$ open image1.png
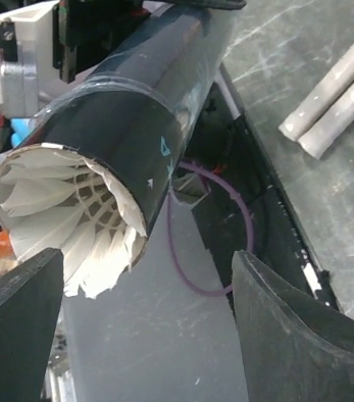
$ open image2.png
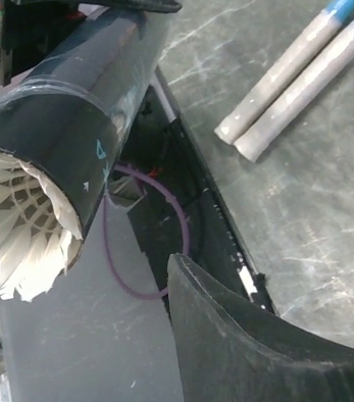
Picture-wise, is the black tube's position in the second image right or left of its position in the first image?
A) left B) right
A) left

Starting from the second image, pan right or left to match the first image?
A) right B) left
B) left

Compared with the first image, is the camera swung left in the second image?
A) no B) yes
A) no

